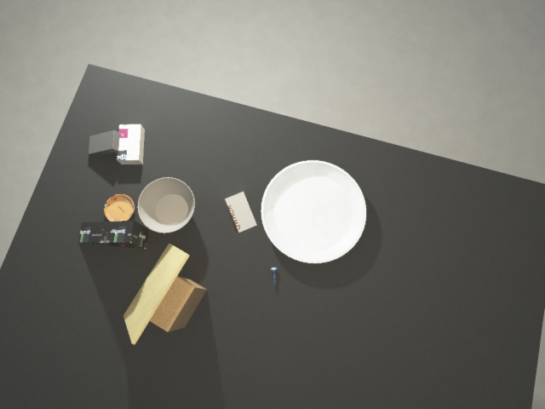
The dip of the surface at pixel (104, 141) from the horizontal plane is 25 deg.
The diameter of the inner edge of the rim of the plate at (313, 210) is 20.8 cm.
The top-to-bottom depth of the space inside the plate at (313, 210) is 1.7 cm.
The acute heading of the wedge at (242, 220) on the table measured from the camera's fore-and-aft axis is 23 deg.
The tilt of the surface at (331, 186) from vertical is 89 deg.
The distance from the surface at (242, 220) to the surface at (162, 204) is 17.3 cm.
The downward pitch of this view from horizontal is 77 deg.
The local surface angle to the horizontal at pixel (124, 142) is 0 deg.
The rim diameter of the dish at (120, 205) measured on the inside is 6.0 cm.
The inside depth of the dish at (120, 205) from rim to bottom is 0.8 cm.
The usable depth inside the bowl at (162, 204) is 4.7 cm.
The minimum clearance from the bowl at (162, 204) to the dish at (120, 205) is 3.6 cm.
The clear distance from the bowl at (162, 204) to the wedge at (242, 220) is 6.2 cm.
